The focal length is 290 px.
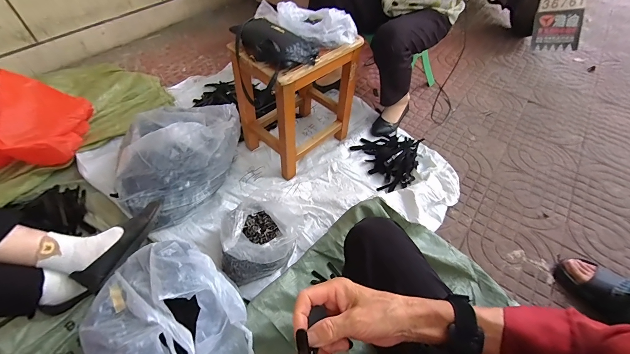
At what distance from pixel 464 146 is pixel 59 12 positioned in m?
1.687

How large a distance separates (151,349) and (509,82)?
1.683 meters

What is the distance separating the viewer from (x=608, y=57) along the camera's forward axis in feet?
4.969

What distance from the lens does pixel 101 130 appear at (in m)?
0.989

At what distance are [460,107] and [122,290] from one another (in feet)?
4.419

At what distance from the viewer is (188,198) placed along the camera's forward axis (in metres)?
0.815

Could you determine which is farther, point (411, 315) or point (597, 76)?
point (597, 76)

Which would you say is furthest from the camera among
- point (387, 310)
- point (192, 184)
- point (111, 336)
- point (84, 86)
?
point (84, 86)

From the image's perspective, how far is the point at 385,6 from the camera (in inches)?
39.08

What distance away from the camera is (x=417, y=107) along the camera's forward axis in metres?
1.254

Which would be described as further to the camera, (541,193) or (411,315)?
(541,193)

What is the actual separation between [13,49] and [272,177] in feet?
3.700

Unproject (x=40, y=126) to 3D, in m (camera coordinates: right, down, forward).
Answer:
(-0.824, -0.151, 0.864)

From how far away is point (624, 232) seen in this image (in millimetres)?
885

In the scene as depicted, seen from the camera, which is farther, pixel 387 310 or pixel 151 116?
pixel 151 116

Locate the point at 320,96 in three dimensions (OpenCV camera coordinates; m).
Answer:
(0.021, -0.296, 1.059)

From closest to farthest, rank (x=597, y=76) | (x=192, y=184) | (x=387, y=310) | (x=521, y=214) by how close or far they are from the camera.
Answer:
(x=387, y=310)
(x=192, y=184)
(x=521, y=214)
(x=597, y=76)

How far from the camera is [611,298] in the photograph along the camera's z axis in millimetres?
697

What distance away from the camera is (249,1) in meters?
1.755

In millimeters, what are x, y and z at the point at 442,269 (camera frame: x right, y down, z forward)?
(330, 239, 744)

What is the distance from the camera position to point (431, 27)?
91.3cm

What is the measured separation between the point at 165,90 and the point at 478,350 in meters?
1.263

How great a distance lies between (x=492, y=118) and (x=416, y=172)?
535 mm
